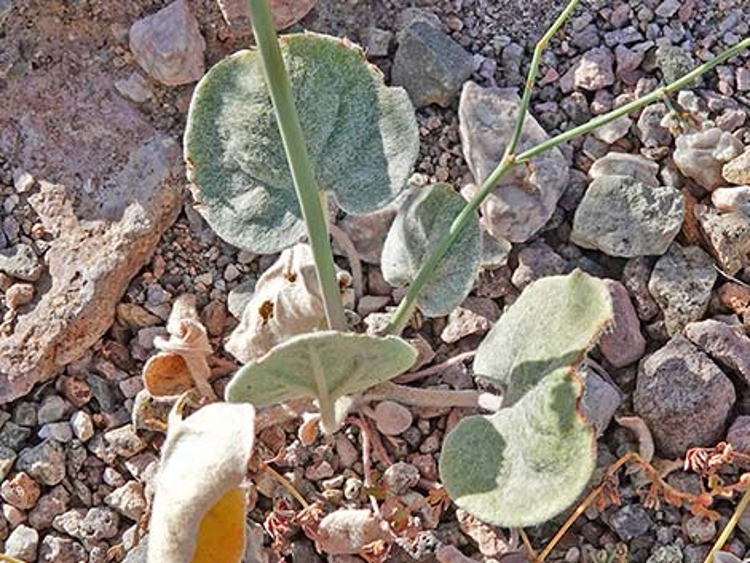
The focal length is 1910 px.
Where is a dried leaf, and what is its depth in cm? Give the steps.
Position in the image: (283, 305)
Opposite edges: (235, 356), (315, 270)
Apparent span = sqrt((315 - 235)**2 + (356 - 270)**2) = 117 px
True span ~ 1.8 cm
Depth = focal length * true span / apparent span = 1910 * 1.8 / 117 = 29.4 cm
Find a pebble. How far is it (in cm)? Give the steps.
Position in the image: (521, 185)
Opposite edges: (471, 82), (536, 232)
Apparent span = sqrt((536 - 471)**2 + (232 - 82)**2) = 163 px
True span ~ 2.7 cm
Depth = focal length * true span / apparent span = 1910 * 2.7 / 163 = 31.6 cm
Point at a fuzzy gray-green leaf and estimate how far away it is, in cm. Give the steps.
Position in the image: (331, 129)
Opposite edges: (190, 177), (409, 102)
Apparent span = sqrt((409 - 190)**2 + (177 - 102)**2) = 231 px
True span ~ 3.6 cm
Depth = focal length * true span / apparent span = 1910 * 3.6 / 231 = 29.8 cm
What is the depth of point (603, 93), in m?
0.33
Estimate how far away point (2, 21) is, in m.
0.33
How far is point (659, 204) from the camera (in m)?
0.31
